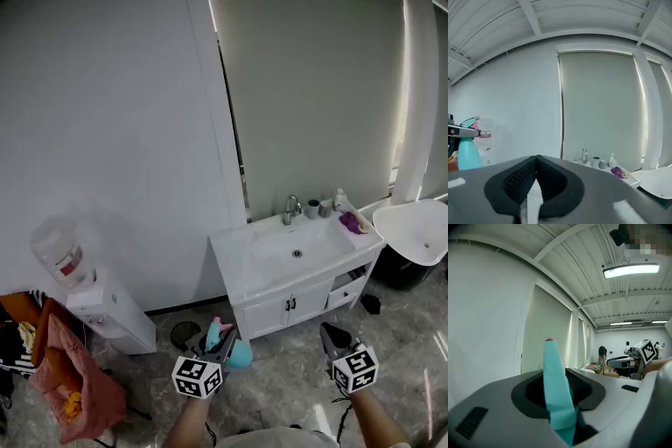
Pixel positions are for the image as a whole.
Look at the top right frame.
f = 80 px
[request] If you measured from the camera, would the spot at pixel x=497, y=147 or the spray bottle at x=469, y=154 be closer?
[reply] the spray bottle at x=469, y=154
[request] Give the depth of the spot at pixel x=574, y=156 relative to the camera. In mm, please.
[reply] roughly 1086 mm
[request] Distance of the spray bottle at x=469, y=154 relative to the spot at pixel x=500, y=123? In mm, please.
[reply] roughly 1168 mm
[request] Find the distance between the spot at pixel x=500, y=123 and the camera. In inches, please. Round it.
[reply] roughly 41 in
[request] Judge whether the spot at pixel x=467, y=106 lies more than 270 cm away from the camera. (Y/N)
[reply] N
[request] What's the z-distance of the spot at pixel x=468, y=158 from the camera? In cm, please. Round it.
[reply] roughly 11 cm
